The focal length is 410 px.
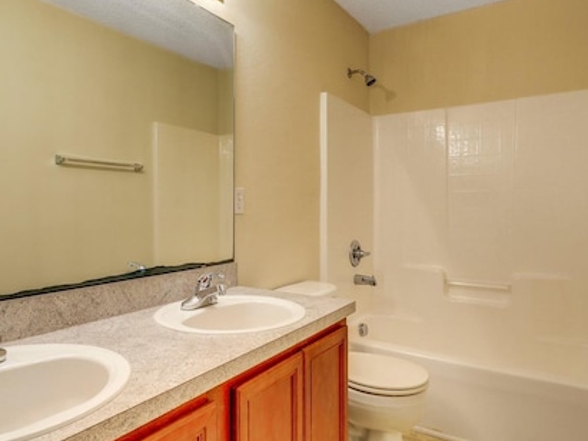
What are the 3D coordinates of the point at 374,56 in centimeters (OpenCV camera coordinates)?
(58, -122, 310)

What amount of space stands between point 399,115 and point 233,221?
178cm

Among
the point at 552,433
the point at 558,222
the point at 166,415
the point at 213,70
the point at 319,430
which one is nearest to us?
the point at 166,415

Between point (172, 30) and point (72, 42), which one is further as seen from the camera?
point (172, 30)

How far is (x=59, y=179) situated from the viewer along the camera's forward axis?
112 cm

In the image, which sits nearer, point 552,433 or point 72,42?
point 72,42

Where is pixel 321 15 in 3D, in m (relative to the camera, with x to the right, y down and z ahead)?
(0.15, -1.22, 2.44)

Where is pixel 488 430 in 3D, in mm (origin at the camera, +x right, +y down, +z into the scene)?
(930, 1011, 2128)

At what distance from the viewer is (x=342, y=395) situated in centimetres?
149

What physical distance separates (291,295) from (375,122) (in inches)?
76.3

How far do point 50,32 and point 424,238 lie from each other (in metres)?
2.53

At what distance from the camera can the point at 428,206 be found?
9.70 feet

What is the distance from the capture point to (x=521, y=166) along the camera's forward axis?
2.69 meters

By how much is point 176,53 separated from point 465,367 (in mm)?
1978

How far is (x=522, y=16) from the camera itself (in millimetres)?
2653

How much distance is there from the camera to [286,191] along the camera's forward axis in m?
2.13

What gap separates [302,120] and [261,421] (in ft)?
5.24

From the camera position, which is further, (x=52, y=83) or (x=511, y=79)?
(x=511, y=79)

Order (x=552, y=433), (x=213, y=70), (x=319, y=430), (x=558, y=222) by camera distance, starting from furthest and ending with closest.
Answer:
(x=558, y=222) > (x=552, y=433) > (x=213, y=70) > (x=319, y=430)

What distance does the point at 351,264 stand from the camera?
9.01 feet

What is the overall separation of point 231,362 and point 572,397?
178 centimetres

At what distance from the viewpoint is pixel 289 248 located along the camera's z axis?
2.16 metres

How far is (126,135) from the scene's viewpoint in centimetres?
133
